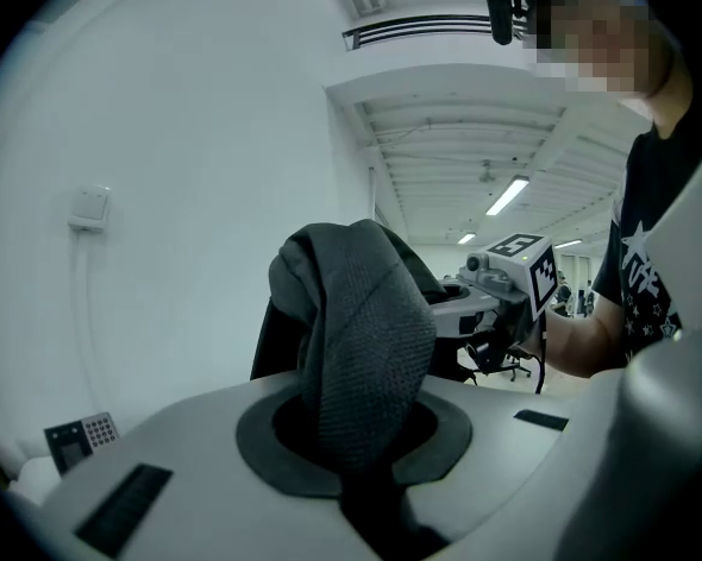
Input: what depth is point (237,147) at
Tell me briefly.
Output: 0.45 m from the camera.
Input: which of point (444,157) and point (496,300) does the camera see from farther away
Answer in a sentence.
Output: Point (444,157) is deeper.
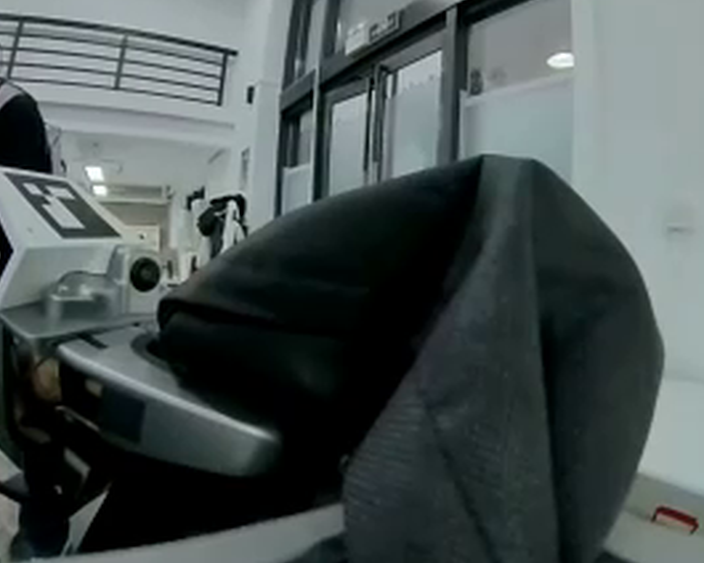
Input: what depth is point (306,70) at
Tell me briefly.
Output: 3.71 m from the camera.
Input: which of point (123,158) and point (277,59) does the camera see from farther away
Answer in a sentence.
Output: Point (123,158) is deeper.
